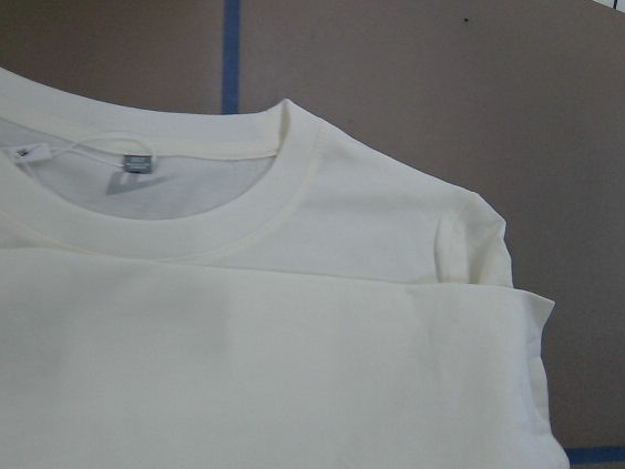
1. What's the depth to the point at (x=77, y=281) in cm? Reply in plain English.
I'd estimate 23.9 cm.
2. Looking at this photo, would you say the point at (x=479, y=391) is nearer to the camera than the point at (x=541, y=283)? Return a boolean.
true
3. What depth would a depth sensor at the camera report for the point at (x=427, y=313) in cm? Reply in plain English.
I'd say 31.2 cm.
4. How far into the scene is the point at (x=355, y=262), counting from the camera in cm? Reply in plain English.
About 30.2 cm.
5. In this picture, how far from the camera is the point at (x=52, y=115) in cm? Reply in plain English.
It's about 25.9 cm away.
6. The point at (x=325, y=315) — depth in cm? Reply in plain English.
I'd estimate 28.4 cm.
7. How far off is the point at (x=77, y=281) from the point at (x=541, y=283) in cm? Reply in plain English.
It's about 29.2 cm.
